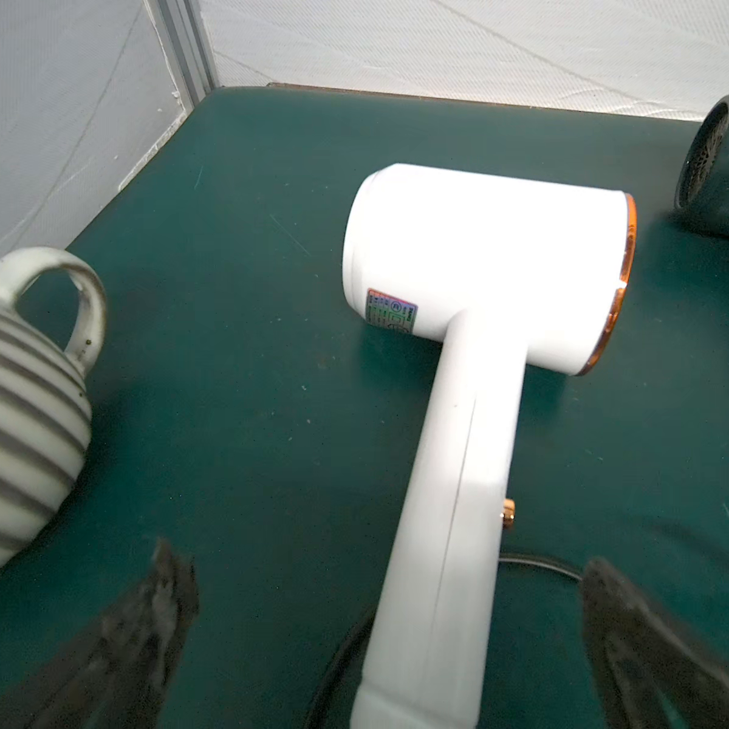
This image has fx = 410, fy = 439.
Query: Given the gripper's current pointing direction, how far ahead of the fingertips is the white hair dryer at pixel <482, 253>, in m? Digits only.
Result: 0.092
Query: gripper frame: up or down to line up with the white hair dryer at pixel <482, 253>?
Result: up
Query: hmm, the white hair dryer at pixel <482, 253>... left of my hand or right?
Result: right
